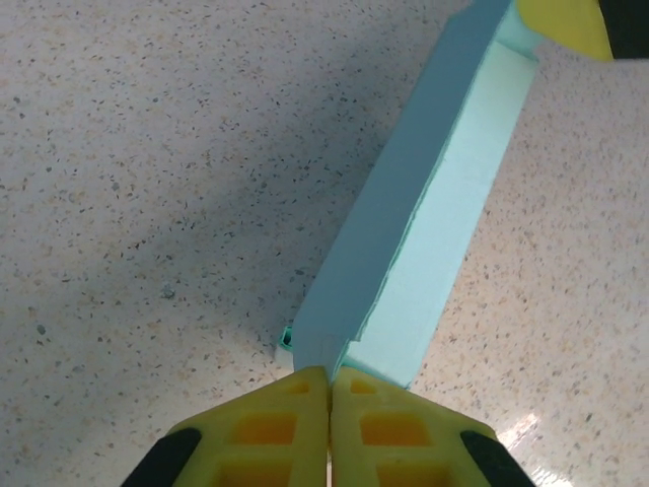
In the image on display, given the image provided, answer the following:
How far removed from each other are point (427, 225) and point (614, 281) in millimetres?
204

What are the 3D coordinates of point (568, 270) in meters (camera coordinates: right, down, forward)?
(0.156, 0.017, 0.250)

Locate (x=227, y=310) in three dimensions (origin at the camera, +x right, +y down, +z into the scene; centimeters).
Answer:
(-5.3, 3.7, 21.5)

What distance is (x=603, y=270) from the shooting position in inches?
9.96

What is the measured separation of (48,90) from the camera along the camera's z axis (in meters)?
0.24

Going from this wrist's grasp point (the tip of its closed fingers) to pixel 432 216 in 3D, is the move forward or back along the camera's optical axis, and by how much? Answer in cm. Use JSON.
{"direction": "forward", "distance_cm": 3.1}

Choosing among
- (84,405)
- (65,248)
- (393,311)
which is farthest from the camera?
(65,248)

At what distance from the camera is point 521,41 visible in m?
0.15

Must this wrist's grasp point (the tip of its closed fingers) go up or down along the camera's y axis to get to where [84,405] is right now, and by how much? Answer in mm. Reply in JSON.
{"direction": "down", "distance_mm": 46}

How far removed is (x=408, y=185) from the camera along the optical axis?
0.422 feet

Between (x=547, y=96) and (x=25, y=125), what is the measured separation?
1.154ft

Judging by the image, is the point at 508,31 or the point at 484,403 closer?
the point at 508,31

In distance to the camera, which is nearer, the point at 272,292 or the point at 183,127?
the point at 272,292

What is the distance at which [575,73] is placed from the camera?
30.4 centimetres

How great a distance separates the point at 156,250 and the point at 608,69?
360 mm

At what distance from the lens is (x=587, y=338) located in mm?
237

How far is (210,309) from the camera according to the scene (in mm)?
214

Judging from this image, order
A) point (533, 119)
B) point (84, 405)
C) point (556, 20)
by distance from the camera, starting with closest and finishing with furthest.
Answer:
point (556, 20)
point (84, 405)
point (533, 119)

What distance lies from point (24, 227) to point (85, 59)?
11.6 cm

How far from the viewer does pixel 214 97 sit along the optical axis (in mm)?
255

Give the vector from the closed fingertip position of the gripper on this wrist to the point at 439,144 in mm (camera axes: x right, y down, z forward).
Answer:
(36, -66, 36)

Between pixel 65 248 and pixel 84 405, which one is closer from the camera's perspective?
pixel 84 405

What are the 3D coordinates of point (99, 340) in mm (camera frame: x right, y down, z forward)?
(-116, 50, 203)

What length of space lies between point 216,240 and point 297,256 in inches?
1.86

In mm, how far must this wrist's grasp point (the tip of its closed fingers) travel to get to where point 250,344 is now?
127

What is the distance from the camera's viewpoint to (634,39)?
12.3 centimetres

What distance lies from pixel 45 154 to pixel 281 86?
0.490ft
